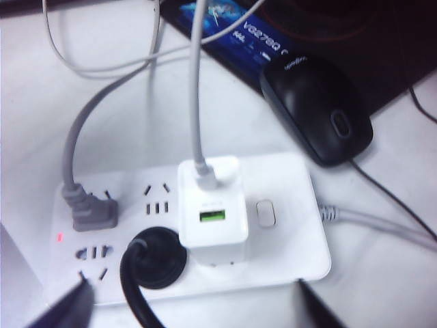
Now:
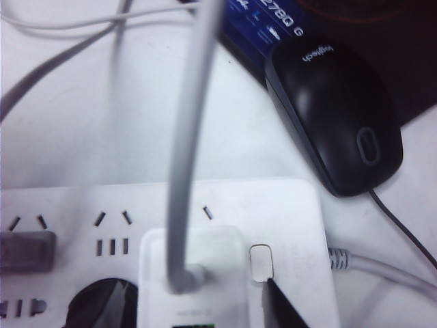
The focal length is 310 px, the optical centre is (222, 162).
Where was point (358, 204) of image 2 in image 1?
[344, 175]
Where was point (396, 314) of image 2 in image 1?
[384, 257]
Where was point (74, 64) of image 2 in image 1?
[121, 94]
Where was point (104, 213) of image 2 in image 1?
[150, 186]
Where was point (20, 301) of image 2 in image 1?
[95, 248]
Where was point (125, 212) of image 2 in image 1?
[164, 184]
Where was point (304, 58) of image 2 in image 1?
[286, 67]
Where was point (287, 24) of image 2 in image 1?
[276, 49]
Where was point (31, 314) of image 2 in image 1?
[102, 256]
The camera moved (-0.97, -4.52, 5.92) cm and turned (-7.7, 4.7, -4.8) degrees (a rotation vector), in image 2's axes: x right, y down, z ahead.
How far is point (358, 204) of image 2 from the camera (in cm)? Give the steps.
Match in image 1: (344, 175)
Lens distortion: small
Corrected for the turn = (344, 175) rotated by (7.7, -4.7, 4.8) degrees = (316, 142)
Disparity in y = 142 - 204 = -62 px
Pixels from centre = 142 - 162 = -20 px
Depth = (focal length × move down - pixels from centre × move ahead) / disparity = (310 × (-4.52) - (-20) × 5.92) / (-62) = (-1401.2 - (-118.4)) / (-62) = -1282.8 / (-62) = 20.7 cm
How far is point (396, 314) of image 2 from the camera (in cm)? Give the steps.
Match in image 1: (384, 257)
Lens distortion: small
Corrected for the turn = (384, 257) rotated by (7.7, -4.7, 4.8) degrees = (342, 222)
Disparity in y = 222 - 314 = -92 px
Pixels from centre = 222 - 162 = 60 px
Depth = (focal length × move down - pixels from centre × move ahead) / disparity = (310 × (-4.52) - 60 × 5.92) / (-92) = (-1401.2 - 355.2) / (-92) = -1756.4 / (-92) = 19.1 cm
